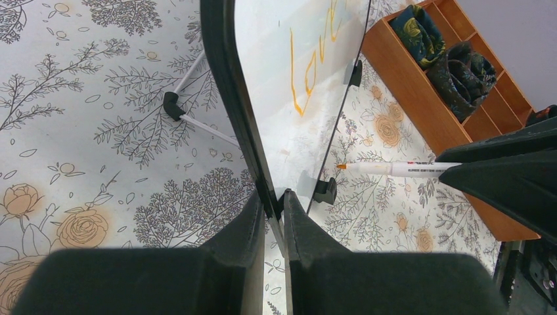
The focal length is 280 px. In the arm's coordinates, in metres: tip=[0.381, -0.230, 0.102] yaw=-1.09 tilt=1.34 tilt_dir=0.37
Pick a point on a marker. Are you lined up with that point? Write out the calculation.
Marker: at (394, 169)
Going straight down, the gripper lands at: (224, 228)
Error right in the picture ≈ 0.079 m
Error up in the picture ≈ 0.026 m
Picture right, in the arm's axes = (cos(yaw), sin(yaw)) = (cos(-1.09), sin(-1.09)) = (0.462, -0.887)
Picture up, in the arm's axes = (-sin(yaw), cos(yaw)) = (0.887, 0.462)
Move = error right × picture right + error up × picture up = 0.079 × (0.462, -0.887) + 0.026 × (0.887, 0.462) = (0.060, -0.058) m
New position = tip + move = (0.381, -0.230) + (0.060, -0.058) = (0.441, -0.288) m
Distance to move = √(0.060² + (-0.058)²) = 0.083 m
Lined up (within 0.02 m)? 0.083 ≥ 0.02, so no
